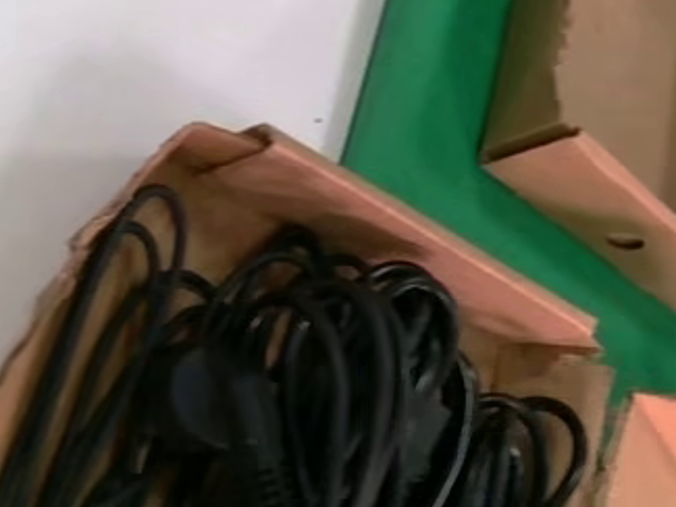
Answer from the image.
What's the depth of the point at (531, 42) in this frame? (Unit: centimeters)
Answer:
Roughly 39.3 cm.
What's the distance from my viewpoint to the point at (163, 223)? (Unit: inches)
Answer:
It's about 10.9 in away.
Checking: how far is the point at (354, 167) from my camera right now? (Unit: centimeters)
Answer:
Roughly 34.6 cm from the viewpoint.
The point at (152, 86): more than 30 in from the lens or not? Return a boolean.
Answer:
False
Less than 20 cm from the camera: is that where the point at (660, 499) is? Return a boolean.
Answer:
False
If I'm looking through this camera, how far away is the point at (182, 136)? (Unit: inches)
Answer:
Looks like 9.6 in.
